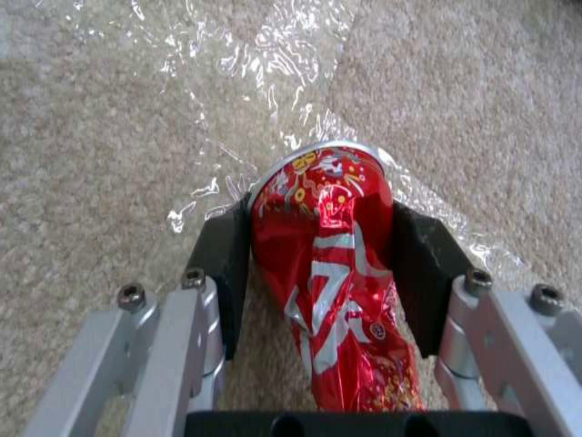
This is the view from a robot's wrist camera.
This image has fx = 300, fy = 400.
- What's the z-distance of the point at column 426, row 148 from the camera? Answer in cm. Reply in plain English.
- It's roughly 19.1 centimetres from the lens.
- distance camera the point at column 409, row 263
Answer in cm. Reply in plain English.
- About 10.7 centimetres.
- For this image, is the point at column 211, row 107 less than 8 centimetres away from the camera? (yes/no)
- no
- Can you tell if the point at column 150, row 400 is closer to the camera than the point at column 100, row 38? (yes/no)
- yes
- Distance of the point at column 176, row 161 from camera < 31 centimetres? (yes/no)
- yes
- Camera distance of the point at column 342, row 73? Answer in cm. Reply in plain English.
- About 18.2 centimetres.
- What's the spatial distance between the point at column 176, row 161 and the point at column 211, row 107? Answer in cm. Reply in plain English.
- Straight line: 2.8 centimetres.
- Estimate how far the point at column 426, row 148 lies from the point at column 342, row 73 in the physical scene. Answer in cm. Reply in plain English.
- About 6.5 centimetres.
